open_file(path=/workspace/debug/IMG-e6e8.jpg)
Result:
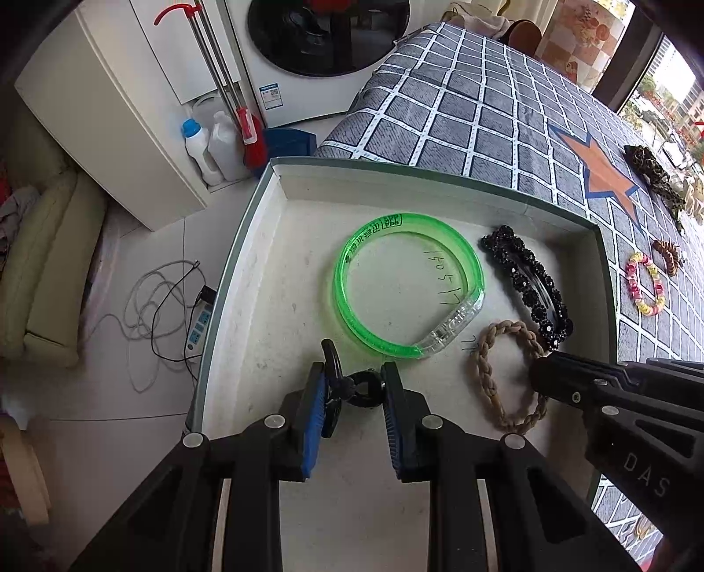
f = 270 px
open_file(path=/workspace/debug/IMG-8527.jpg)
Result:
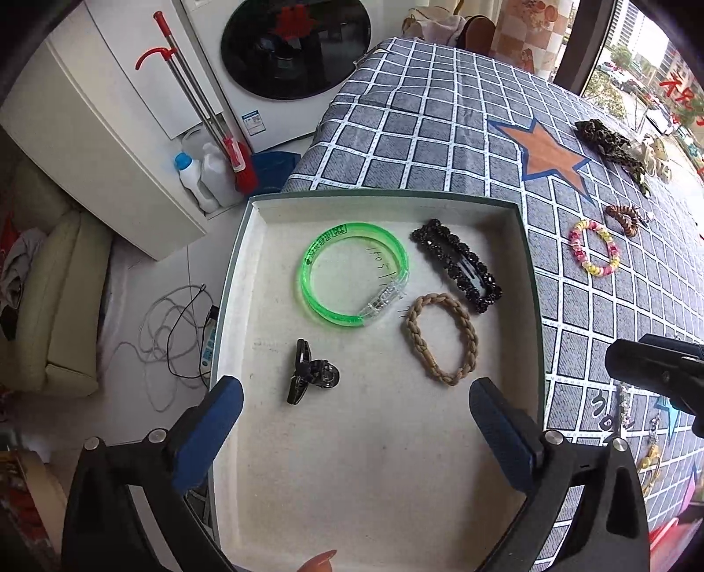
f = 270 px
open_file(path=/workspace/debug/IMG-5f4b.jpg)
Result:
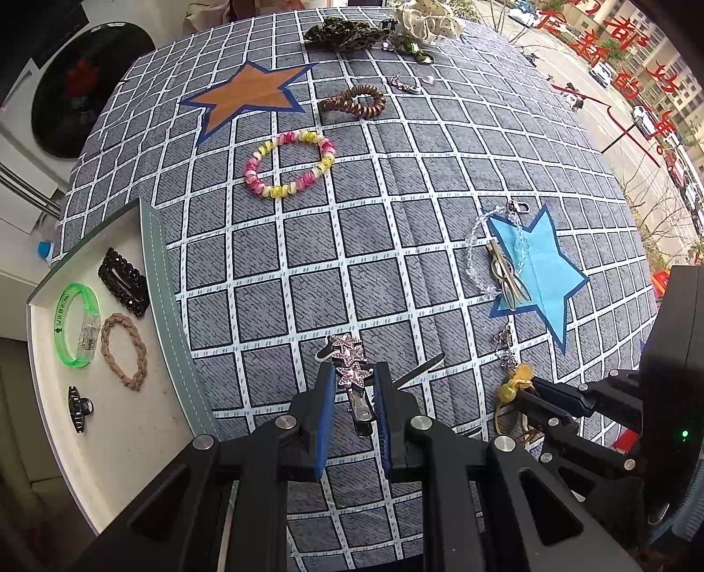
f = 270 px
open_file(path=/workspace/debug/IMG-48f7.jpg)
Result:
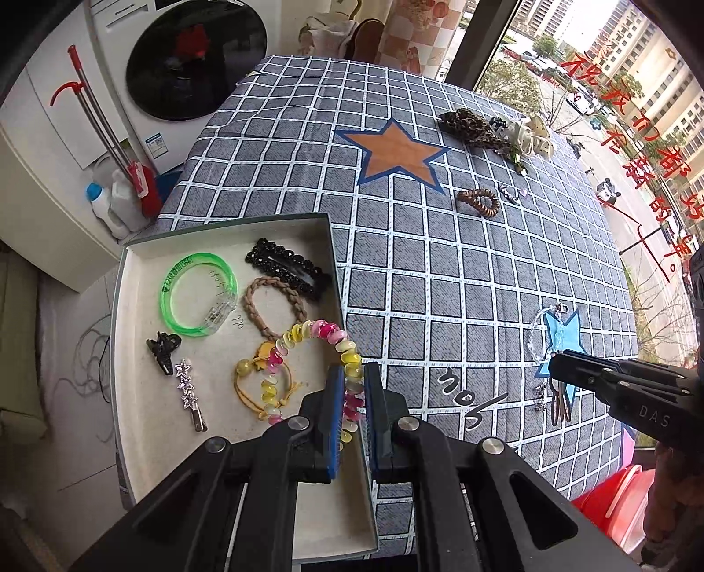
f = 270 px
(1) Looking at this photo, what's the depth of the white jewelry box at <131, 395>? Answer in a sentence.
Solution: That's 17.9 cm.
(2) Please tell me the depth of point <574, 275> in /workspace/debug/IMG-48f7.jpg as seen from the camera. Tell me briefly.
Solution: Estimated at 30.7 cm.
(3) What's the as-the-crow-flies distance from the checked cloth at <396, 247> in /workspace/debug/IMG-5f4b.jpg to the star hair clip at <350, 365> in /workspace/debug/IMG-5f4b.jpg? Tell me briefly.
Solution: ~9.1 cm
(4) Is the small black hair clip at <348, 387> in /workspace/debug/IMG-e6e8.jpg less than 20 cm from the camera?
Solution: yes
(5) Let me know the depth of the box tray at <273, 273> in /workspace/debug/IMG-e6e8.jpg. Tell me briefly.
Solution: Maybe 15.0 cm.
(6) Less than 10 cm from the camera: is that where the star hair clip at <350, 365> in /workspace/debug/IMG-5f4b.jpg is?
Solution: no
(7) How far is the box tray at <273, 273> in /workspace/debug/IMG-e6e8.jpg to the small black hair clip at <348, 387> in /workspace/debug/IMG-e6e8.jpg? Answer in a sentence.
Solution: I'd say 7.8 cm.
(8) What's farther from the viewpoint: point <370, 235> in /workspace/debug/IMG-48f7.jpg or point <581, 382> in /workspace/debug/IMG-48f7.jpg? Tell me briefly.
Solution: Point <370, 235> in /workspace/debug/IMG-48f7.jpg.
